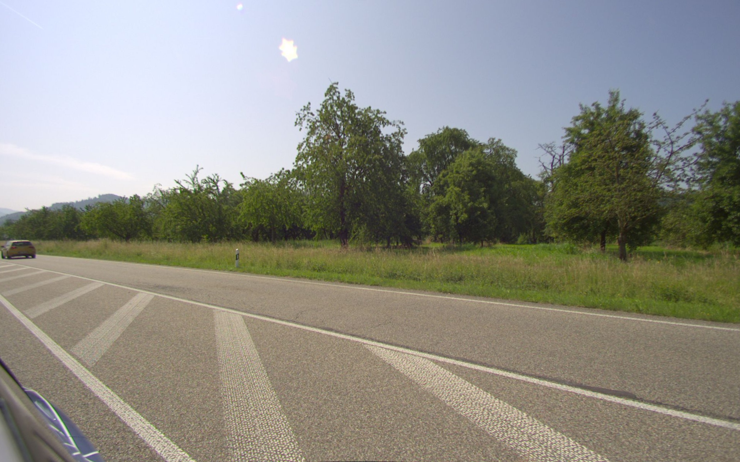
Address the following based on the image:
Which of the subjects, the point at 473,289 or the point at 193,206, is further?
the point at 193,206

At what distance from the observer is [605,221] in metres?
17.9

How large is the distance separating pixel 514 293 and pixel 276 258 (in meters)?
12.5

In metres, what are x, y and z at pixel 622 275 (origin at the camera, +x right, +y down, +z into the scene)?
(6.72, 1.15, 10.01)

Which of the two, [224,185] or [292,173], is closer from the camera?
[292,173]

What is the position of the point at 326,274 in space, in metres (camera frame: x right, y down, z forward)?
(-1.35, 1.55, 13.80)

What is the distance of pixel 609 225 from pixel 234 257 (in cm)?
1887

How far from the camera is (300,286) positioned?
11.4m

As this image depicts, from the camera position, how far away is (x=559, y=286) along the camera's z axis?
34.1 feet

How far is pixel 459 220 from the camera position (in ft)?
84.0

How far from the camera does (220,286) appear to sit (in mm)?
11678

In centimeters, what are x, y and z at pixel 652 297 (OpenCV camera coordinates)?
(646, 148, 863)

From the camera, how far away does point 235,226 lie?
3960 cm

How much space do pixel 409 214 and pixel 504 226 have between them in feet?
24.0

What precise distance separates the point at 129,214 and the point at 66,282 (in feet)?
148

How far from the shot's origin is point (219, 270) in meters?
17.4

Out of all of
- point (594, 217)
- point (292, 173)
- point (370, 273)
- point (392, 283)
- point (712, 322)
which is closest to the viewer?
point (712, 322)

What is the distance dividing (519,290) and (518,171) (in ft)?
169

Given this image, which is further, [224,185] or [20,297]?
[224,185]

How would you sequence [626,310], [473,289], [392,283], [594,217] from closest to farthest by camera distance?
[626,310] < [473,289] < [392,283] < [594,217]

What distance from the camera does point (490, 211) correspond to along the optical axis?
82.1 feet

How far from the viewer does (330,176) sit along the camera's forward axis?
22657 millimetres

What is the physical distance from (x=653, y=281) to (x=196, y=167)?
37.1m
